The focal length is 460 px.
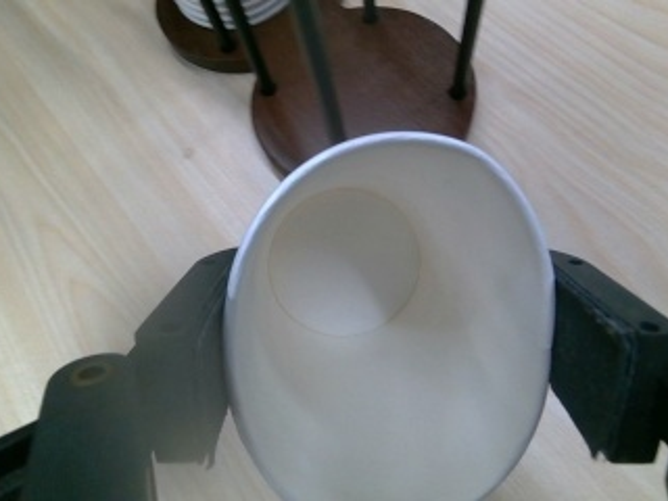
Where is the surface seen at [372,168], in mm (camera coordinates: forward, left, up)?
(93, -8, 17)

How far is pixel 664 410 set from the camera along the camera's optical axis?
0.065 metres

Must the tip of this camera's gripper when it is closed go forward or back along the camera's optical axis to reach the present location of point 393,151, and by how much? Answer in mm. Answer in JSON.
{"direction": "back", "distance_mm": 33}

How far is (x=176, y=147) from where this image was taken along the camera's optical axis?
23.3cm

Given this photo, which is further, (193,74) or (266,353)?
(193,74)

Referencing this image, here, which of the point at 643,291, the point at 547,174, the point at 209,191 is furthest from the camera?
the point at 209,191

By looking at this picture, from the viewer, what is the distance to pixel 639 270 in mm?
177

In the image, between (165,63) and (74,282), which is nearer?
(74,282)

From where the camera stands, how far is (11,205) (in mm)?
236

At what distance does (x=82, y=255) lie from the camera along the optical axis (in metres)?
0.219

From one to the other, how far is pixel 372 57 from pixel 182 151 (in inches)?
4.15

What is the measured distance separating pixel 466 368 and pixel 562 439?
0.299ft

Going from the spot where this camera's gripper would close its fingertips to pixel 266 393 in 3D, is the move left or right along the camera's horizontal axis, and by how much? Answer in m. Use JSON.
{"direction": "left", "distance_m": 0.025}

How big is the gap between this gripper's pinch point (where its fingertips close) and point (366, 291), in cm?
3.9

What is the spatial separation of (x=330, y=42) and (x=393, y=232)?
0.435 ft

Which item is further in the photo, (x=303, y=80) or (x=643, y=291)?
(x=303, y=80)

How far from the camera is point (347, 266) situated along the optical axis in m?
0.148

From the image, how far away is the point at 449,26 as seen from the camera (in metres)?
0.234

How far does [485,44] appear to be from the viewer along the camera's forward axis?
22.6 cm

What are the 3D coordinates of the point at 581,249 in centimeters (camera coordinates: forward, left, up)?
(18.4, -10.2, 0.0)

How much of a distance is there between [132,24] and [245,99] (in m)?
0.096

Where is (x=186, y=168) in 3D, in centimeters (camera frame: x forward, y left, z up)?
(22.8, 7.3, 4.1)

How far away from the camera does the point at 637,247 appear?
0.592 ft

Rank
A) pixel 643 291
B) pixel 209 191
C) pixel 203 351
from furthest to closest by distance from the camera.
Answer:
pixel 209 191 → pixel 643 291 → pixel 203 351

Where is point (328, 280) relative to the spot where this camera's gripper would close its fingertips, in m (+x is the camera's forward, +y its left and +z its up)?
(0.037, 0.014, -0.004)

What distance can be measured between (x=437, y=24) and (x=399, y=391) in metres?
0.186

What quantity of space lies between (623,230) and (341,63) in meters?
0.148
